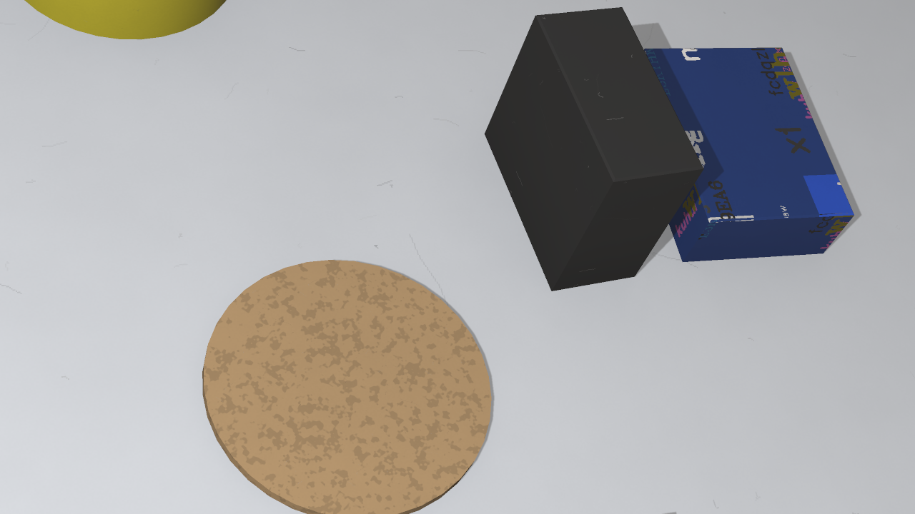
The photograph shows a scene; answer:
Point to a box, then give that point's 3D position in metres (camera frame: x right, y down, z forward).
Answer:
[750,157], at (0.119, -0.041, 0.609)

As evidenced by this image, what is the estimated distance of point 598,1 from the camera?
0.681m

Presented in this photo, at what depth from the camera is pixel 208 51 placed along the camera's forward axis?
0.607 meters

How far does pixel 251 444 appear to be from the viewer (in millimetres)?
511

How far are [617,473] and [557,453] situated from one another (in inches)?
0.92

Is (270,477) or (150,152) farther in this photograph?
(150,152)

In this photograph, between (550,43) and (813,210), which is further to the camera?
(813,210)

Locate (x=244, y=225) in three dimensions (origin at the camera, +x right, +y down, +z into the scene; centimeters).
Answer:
(-8.1, -1.2, 56.5)

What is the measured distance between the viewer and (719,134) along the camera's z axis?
0.611m

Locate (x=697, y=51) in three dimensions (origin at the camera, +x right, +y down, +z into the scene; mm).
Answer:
(102, -87, 635)

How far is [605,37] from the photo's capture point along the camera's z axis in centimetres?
56.2

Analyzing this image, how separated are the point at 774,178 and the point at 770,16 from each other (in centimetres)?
13.0

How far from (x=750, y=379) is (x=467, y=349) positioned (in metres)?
0.116

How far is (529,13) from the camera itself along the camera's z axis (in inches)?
26.21

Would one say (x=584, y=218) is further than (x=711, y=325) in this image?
No

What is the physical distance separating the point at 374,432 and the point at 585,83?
0.148m

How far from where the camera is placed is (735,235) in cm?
59.9

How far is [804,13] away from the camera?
0.712 m
